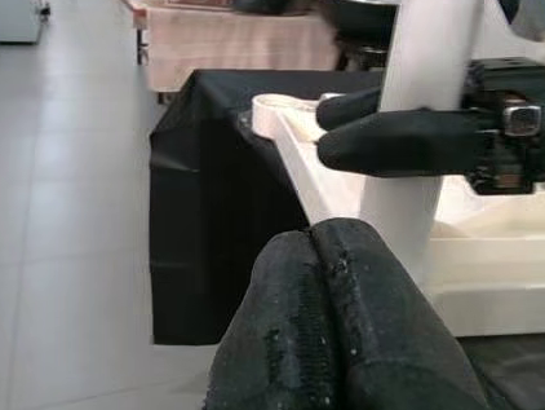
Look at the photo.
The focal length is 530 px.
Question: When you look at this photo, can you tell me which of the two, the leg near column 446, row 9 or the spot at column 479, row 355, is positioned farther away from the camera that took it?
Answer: The spot at column 479, row 355 is farther.

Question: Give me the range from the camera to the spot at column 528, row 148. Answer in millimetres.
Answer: About 215 mm.

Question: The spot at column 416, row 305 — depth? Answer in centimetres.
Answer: That's 6.8 cm.

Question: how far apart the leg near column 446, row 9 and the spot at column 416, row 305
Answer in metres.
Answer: That's roughly 0.173 m.

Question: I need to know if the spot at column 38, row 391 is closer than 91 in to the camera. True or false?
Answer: true

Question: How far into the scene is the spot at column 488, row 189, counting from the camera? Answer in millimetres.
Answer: That's 226 mm.

